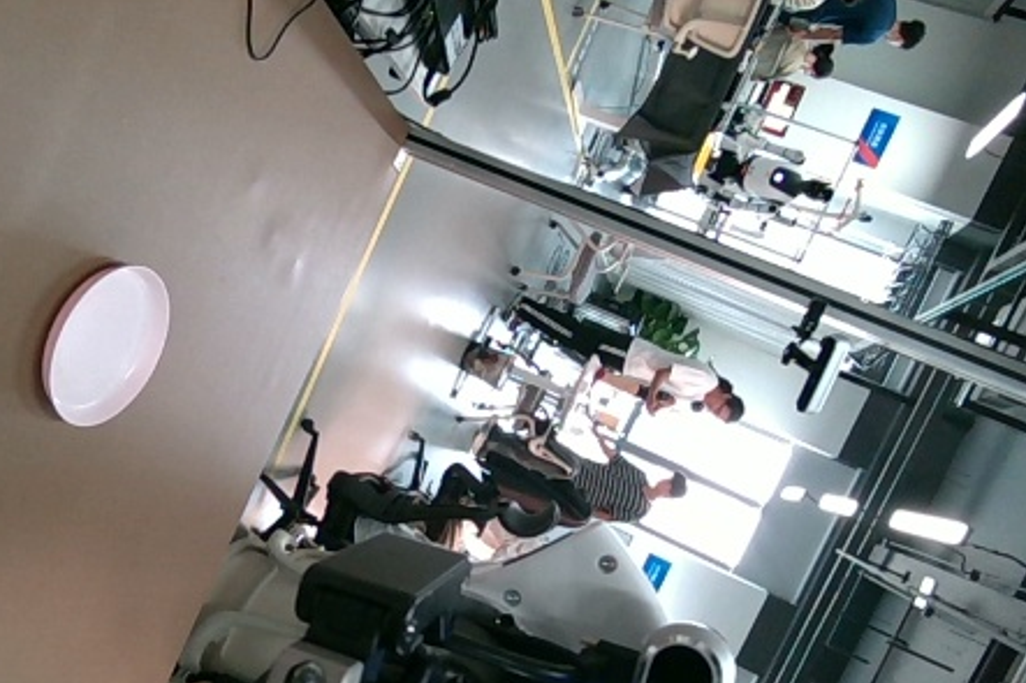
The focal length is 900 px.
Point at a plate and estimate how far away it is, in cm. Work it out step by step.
Pixel: (107, 336)
Endpoints: (67, 419), (144, 266)
Size in the image = √((144 − 67)² + (419 − 266)²) = 171 px
Real size ≈ 18.0 cm
Distance = focal length × real size / size in the image = 900 × 18.0 / 171 = 94.7 cm
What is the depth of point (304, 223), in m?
1.265
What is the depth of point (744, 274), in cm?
126.7
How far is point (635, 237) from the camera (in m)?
1.333
